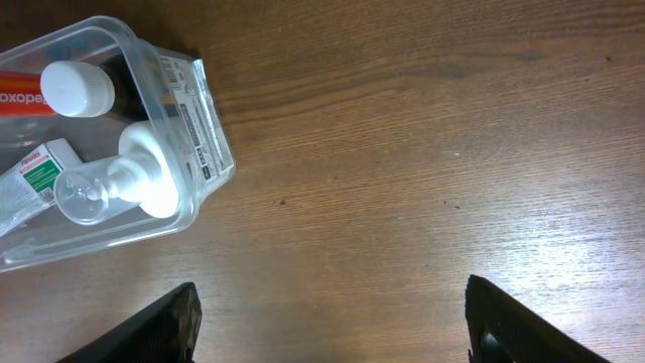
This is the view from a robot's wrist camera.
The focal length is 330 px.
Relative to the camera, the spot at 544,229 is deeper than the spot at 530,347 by 20.8 cm.
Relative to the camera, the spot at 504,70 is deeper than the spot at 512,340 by 17.7 cm.
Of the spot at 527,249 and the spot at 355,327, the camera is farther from the spot at 355,327.
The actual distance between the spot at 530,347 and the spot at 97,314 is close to 45.3 cm.
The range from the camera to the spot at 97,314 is 37.8 cm.
